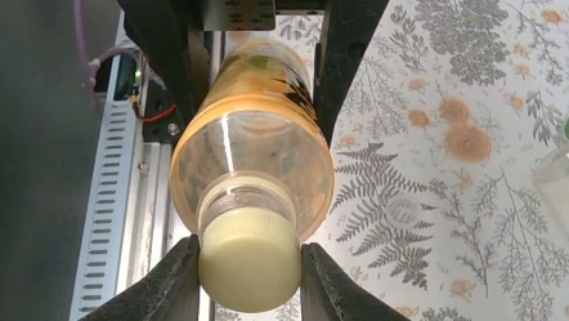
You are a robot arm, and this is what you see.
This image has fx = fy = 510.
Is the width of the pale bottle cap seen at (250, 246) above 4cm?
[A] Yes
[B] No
[B] No
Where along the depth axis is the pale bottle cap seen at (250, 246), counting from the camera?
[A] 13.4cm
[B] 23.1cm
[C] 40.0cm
[A] 13.4cm
